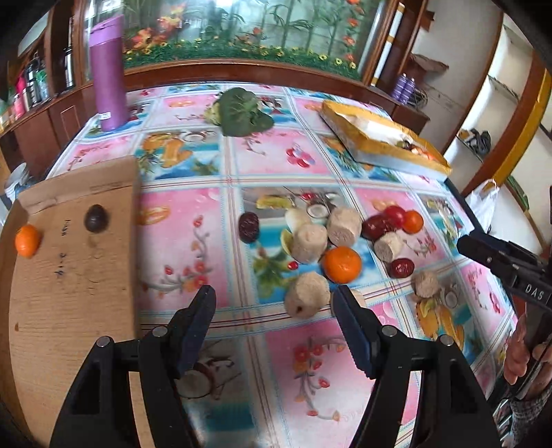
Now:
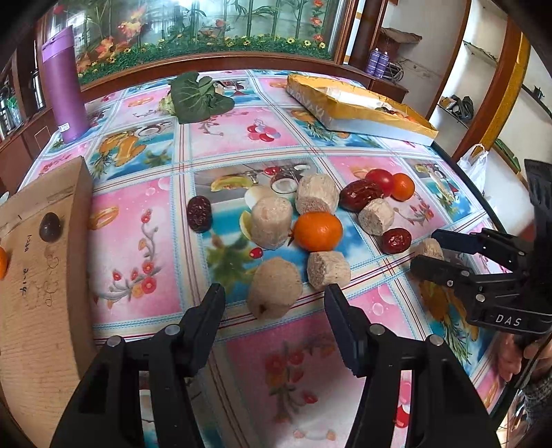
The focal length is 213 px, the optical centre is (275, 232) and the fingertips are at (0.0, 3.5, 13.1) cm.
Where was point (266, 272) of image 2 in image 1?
[303, 282]
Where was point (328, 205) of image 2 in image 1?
[353, 234]
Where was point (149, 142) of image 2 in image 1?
[196, 149]
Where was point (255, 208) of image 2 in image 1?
[300, 232]
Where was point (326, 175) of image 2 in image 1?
[353, 208]
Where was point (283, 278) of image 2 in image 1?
[316, 287]
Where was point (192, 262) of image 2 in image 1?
[240, 267]
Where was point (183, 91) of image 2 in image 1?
[231, 106]
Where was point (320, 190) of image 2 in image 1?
[349, 222]
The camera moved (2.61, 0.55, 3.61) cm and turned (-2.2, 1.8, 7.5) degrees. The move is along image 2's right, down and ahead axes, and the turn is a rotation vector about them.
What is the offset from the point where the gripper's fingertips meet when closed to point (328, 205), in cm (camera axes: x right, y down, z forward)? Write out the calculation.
Match in image 1: (353, 234)
Lens distortion: too large to triangulate
Depth by eye ≈ 14.6 cm
Right of the camera ≈ 3.8 cm
Down from the camera ≈ -1.9 cm
From the fingertips = (right, down, depth) - fingertips = (3.8, -1.9, 14.6) - (0.0, 3.5, 13.1) = (3.8, -5.4, 1.5) cm
Is that point where the fingertips would close? no
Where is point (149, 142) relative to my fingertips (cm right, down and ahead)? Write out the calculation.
Match in image 1: (196, 149)
Lens distortion: too large to triangulate
Depth by eye ≈ 21.1 cm
Right of the camera ≈ -15.4 cm
Down from the camera ≈ -11.0 cm
From the fingertips = (right, down, depth) - fingertips = (-15.4, -11.0, 21.1) - (0.0, 3.5, 13.1) = (-15.4, -14.5, 8.0) cm
Is that point where the fingertips would close? no
